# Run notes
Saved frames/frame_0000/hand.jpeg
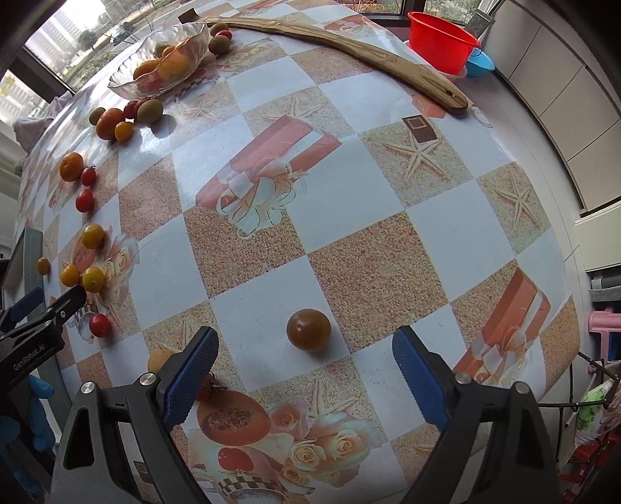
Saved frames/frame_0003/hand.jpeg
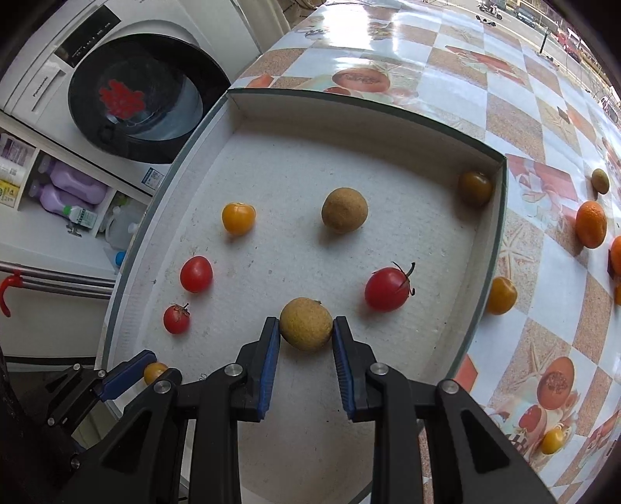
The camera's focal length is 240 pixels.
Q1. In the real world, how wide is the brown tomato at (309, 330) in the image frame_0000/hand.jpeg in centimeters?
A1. 2.3

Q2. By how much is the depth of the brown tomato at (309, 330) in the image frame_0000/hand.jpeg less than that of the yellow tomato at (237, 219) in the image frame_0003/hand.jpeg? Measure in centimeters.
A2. 2.4

